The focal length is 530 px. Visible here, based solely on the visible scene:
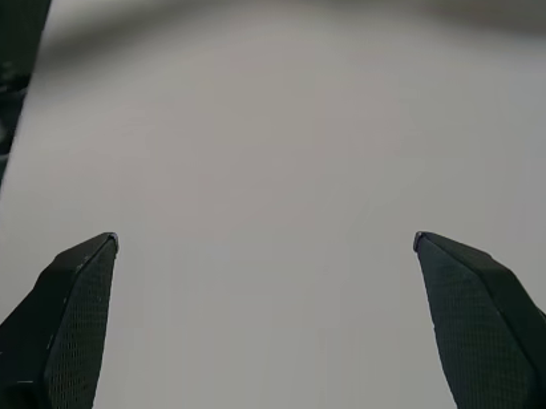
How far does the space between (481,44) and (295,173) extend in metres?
0.186

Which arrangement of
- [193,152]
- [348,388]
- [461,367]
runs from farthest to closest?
[193,152]
[348,388]
[461,367]

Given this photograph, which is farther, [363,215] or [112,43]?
[112,43]

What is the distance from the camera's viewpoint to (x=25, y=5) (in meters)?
1.680

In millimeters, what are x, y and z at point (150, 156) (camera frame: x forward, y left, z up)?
(313, 74, 29)

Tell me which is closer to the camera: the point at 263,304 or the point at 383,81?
the point at 263,304

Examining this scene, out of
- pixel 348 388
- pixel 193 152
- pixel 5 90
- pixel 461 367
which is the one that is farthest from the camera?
pixel 5 90

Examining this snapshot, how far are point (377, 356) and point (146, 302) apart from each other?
110 millimetres

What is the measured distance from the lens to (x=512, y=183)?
0.969ft

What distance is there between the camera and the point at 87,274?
10.6cm

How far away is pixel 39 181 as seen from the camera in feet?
1.002

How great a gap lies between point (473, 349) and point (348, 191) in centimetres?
19.6

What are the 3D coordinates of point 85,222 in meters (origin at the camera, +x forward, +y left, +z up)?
(0.285, 0.105, -0.010)

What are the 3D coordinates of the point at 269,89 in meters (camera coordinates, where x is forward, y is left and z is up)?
(0.351, 0.003, 0.076)

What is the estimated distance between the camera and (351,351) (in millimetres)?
231

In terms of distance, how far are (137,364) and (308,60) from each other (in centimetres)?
24.3

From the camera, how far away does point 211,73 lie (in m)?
0.365

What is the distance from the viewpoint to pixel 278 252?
0.262 metres

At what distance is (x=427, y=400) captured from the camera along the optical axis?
22.2 cm

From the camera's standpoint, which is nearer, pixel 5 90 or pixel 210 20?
pixel 210 20

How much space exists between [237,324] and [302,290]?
1.40 inches

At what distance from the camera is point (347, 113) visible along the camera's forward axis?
337mm

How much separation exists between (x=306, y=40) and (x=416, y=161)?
0.140 meters
